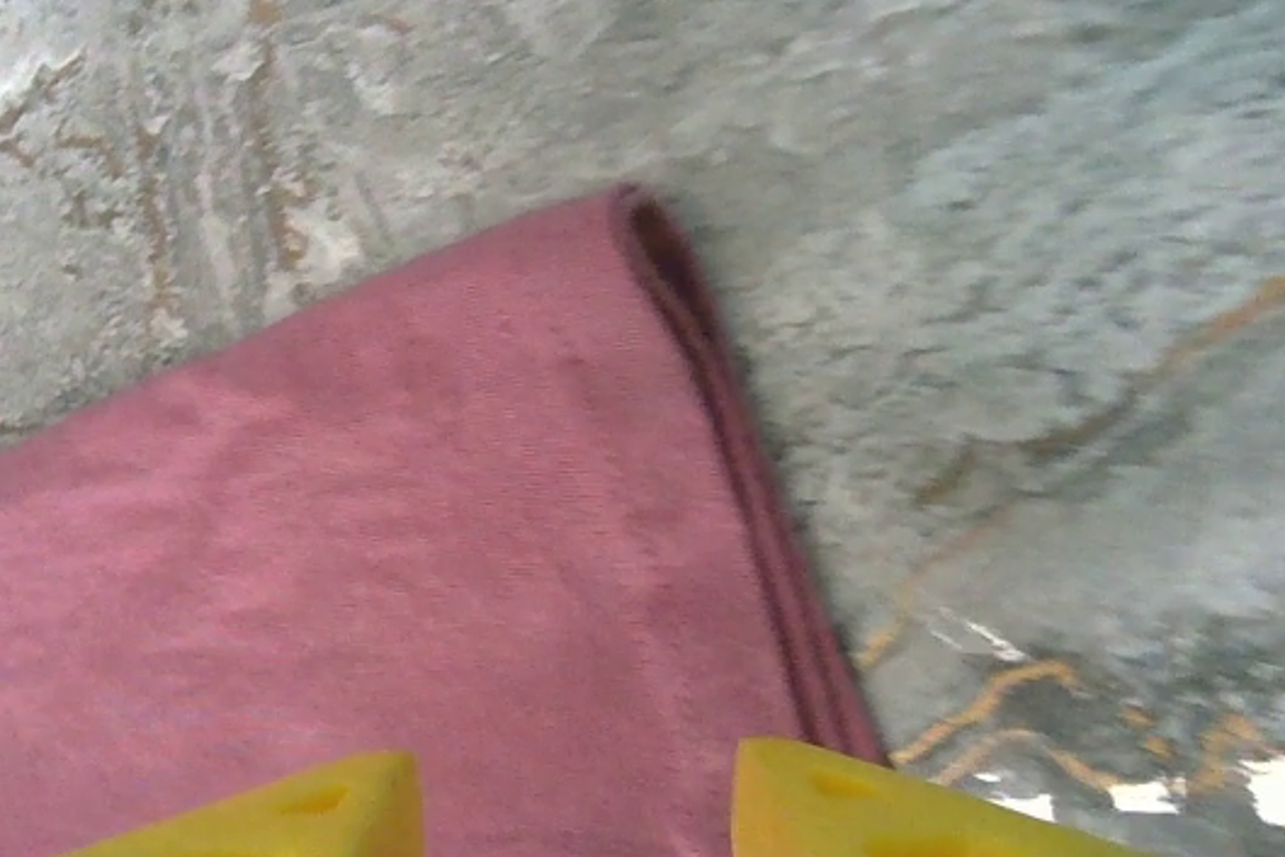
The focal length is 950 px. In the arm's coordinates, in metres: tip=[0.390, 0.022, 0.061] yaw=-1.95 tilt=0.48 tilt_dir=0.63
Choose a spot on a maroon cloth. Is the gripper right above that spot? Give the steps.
Maroon cloth: at (457, 520)
Spot straight below the gripper: (698, 631)
Error right in the picture ~ -0.037 m
Error up in the picture ~ 0.012 m
Picture right, in the arm's axes = (cos(yaw), sin(yaw)) = (cos(-1.95), sin(-1.95)) = (-0.370, -0.929)
Picture up, in the arm's axes = (-sin(yaw), cos(yaw)) = (0.929, -0.370)
Move = error right * picture right + error up * picture up = -0.037 * (-0.370, -0.929) + 0.012 * (0.929, -0.370) = (0.025, 0.030) m
Target = tip + move = (0.390, 0.022) + (0.025, 0.030) = (0.415, 0.052) m
Distance to move = sqrt(0.025**2 + 0.030**2) = 0.039 m
Lined up (within 0.02 m)? 0.039 >= 0.02, so no
